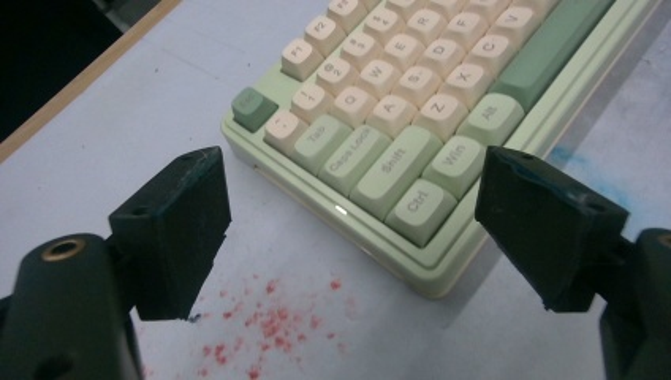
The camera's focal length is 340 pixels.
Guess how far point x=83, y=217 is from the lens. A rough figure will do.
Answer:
Looks like 0.23 metres.
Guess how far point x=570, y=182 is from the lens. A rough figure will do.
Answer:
Looks like 0.08 metres.
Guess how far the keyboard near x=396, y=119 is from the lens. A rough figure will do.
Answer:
Looks like 0.15 metres.
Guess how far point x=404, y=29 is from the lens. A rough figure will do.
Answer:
Looks like 0.17 metres.
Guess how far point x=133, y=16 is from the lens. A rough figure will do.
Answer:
Looks like 1.37 metres.
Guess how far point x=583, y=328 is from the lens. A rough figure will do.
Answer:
Looks like 0.11 metres.
